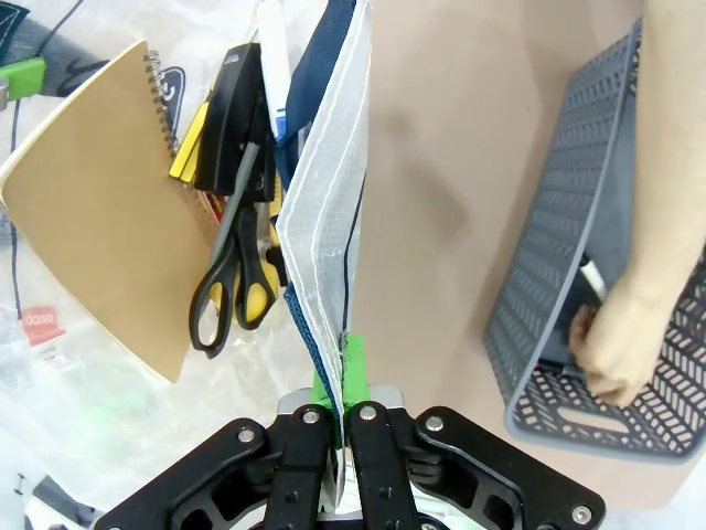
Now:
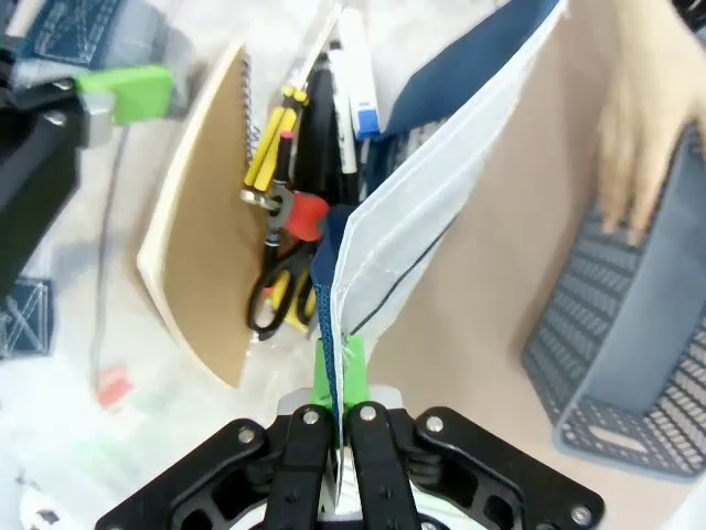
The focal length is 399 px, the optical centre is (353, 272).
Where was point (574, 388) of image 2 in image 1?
[524, 366]
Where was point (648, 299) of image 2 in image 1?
[620, 269]
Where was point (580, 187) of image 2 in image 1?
[531, 155]
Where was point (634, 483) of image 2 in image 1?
[628, 463]
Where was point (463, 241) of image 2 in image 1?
[408, 223]
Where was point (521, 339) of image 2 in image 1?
[481, 320]
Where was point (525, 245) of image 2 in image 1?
[475, 222]
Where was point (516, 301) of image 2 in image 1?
[472, 281]
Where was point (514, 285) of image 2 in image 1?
[468, 264]
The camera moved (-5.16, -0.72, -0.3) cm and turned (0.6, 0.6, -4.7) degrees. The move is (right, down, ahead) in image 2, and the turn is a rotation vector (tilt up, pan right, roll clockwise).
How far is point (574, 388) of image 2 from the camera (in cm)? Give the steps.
In image 1: (524, 366)
Lens distortion: too large to triangulate
Estimated depth ~ 24.0 cm
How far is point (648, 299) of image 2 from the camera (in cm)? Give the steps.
In image 1: (620, 269)
Lens distortion: too large to triangulate
Estimated depth ~ 34.6 cm
